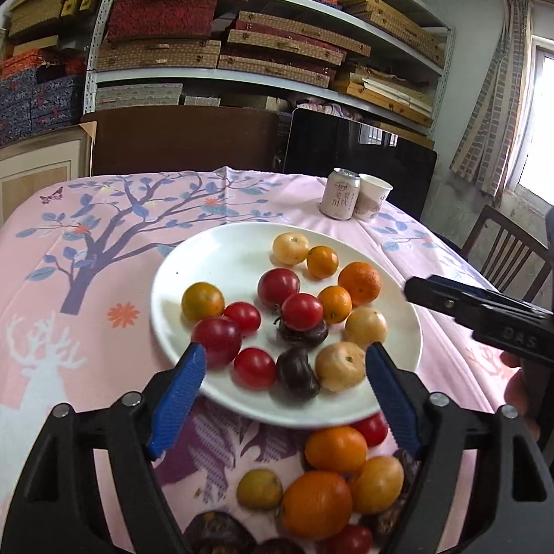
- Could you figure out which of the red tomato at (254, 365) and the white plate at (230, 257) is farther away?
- the white plate
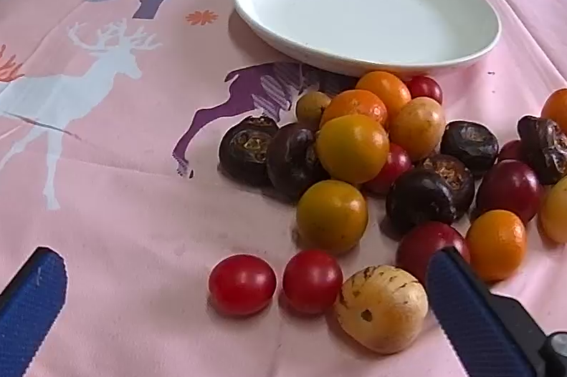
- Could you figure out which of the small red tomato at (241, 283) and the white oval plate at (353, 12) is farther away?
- the white oval plate
